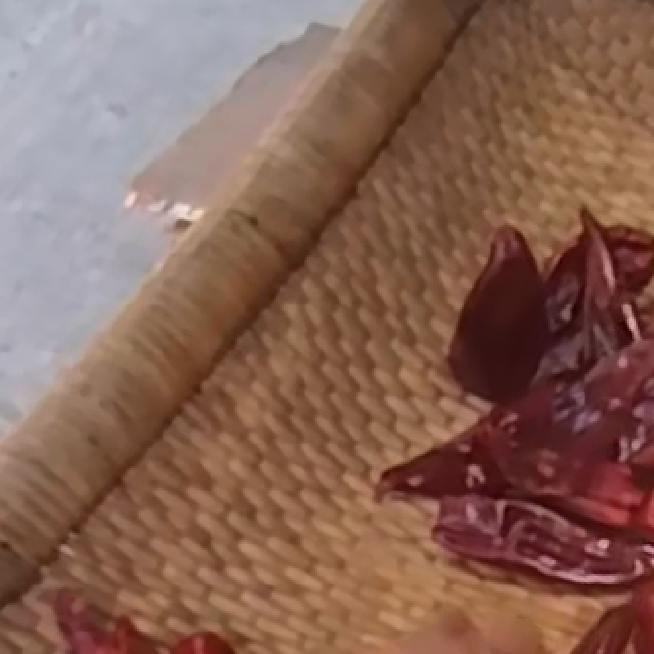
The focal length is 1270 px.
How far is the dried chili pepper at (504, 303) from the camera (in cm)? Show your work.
Opposite edges: (531, 251), (467, 392)
True size ≈ 6.8 cm
Size in the image = √((531 - 467)² + (392 - 251)²) = 155 px
Depth = focal length · true size / size in the image = 1270 · 6.8 / 155 = 55.7 cm
